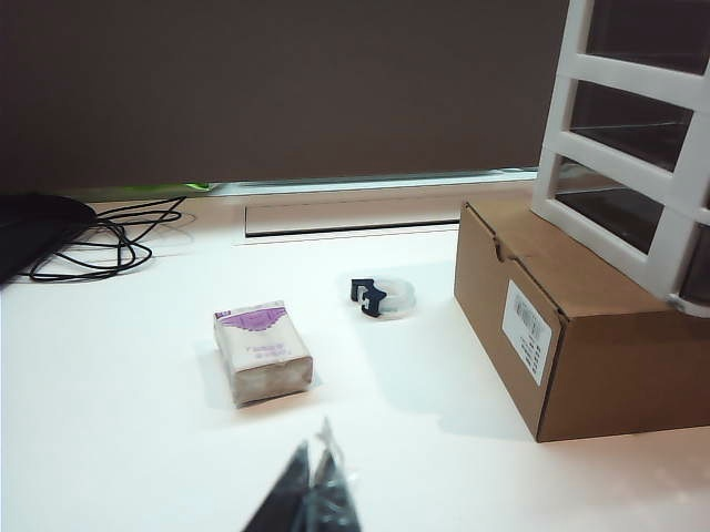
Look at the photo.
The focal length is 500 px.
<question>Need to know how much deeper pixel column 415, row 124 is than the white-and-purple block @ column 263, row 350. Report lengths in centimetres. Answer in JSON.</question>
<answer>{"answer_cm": 34.0}</answer>
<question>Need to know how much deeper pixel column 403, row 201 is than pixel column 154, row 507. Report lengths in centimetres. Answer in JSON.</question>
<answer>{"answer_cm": 39.3}</answer>
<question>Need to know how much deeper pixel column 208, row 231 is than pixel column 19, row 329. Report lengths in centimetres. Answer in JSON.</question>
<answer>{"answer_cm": 17.1}</answer>
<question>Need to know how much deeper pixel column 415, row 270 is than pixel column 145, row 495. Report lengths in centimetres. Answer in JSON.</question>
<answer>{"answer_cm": 22.3}</answer>
